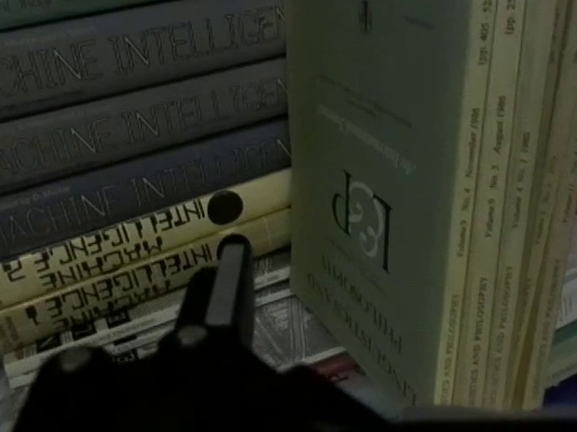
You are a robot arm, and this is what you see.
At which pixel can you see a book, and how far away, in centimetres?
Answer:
374,106, 29.0 cm
